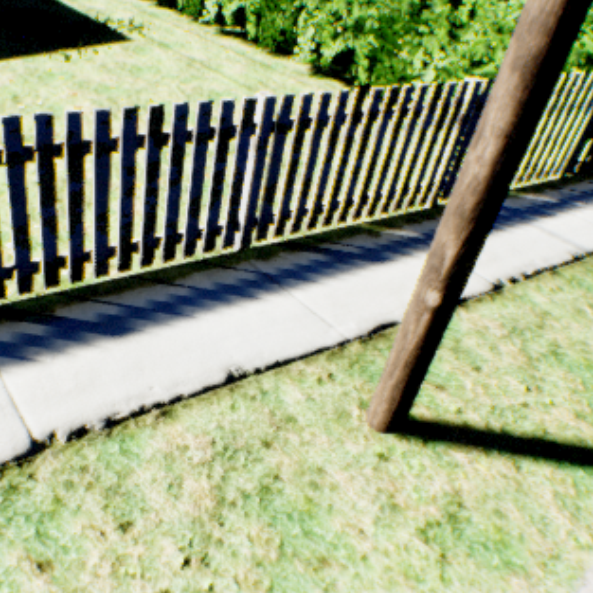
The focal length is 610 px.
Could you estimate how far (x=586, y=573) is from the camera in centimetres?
307

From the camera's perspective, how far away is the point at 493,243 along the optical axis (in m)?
6.20

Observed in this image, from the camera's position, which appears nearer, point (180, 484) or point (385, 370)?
point (180, 484)

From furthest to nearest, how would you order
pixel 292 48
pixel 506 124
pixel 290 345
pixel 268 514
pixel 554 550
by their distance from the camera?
1. pixel 292 48
2. pixel 290 345
3. pixel 554 550
4. pixel 268 514
5. pixel 506 124

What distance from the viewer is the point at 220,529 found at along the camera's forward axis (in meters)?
2.77

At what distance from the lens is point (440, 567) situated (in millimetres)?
2890

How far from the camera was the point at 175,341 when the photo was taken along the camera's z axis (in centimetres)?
392

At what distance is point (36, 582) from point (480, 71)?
8244 millimetres

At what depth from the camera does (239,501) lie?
9.65ft

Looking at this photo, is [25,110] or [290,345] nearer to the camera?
[290,345]

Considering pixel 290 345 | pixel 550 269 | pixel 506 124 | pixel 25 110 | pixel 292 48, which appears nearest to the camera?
pixel 506 124

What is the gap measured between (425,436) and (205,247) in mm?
2364

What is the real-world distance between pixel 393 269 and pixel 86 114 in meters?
4.58

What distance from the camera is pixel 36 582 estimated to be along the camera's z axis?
2.33m

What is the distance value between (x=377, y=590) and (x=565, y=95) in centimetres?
638

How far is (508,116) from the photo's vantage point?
2669 mm

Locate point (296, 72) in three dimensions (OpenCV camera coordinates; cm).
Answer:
(-9, -383, 1111)

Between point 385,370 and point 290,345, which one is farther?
point 290,345

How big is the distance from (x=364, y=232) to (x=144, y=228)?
223 cm

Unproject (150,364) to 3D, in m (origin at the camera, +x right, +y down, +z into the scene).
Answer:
(-0.92, 0.43, 3.68)

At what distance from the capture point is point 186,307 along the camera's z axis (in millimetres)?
4276

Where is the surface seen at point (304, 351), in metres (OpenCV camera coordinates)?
(0.03, 0.39, 4.13)

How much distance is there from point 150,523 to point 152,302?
6.20 feet
